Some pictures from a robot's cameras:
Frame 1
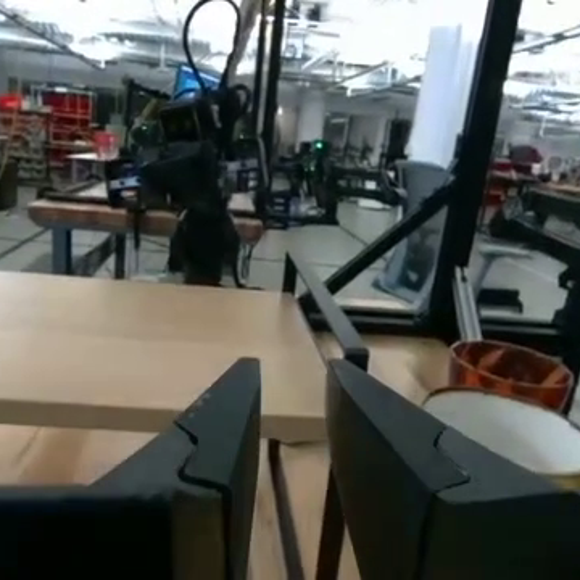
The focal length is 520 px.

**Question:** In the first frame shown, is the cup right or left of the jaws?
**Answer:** Right

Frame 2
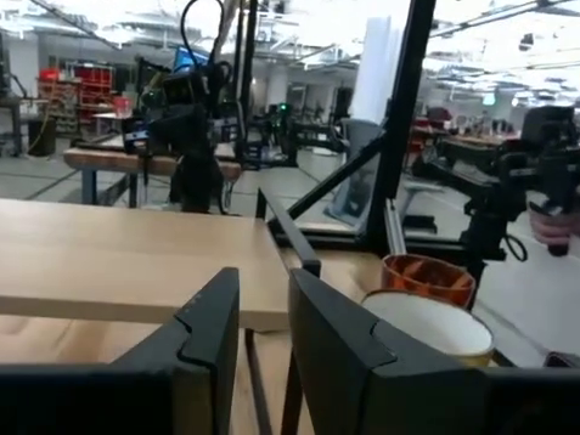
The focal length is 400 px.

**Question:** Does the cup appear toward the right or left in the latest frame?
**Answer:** Right

